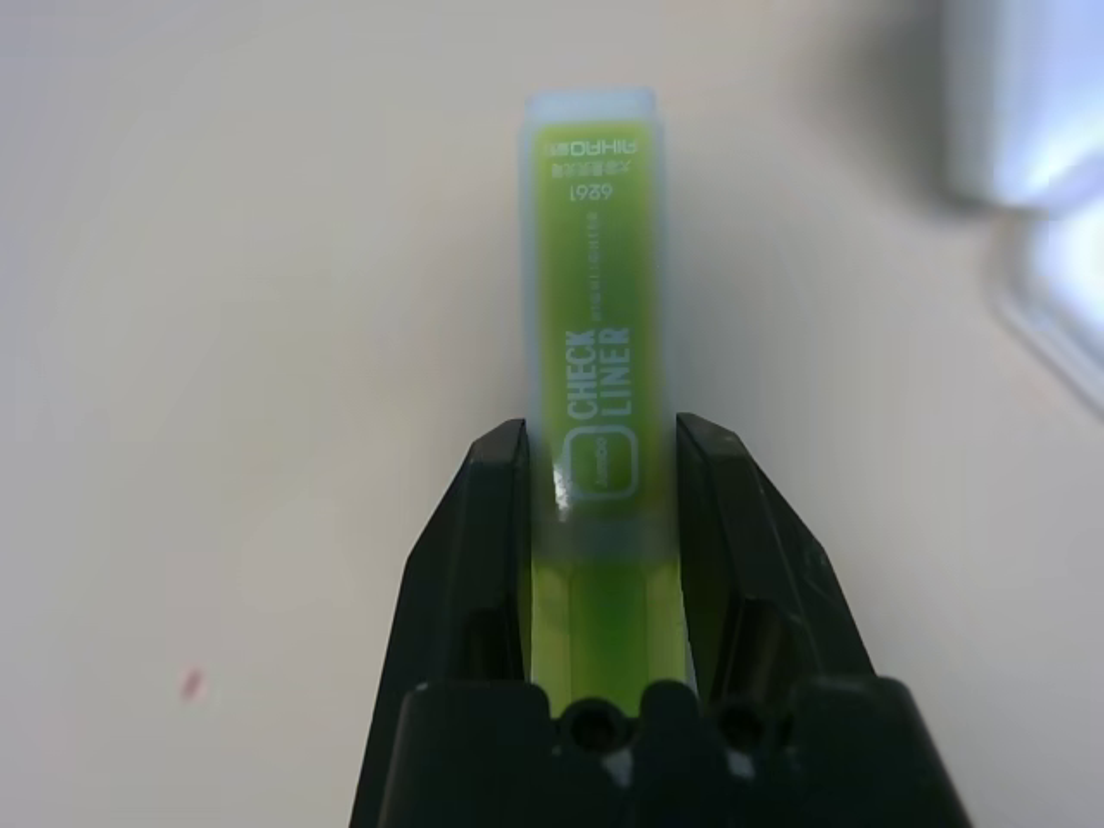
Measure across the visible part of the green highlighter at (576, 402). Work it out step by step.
Physical span ≈ 2.2 cm
Edge pixels: (527, 404), (665, 401)
Span in the image = √((665 − 527)² + (404 − 401)²) = 138 px
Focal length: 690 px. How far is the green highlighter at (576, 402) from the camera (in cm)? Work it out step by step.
Depth = focal length × physical span ÷ span in the image = 690 × 2.2 ÷ 138 = 11.0 cm
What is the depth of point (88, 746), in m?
0.201
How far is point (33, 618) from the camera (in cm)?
21.2
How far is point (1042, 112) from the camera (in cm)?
14.4
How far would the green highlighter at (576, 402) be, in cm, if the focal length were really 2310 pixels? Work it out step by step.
Depth = focal length × physical span ÷ span in the image = 2310 × 2.2 ÷ 138 = 36.8 cm
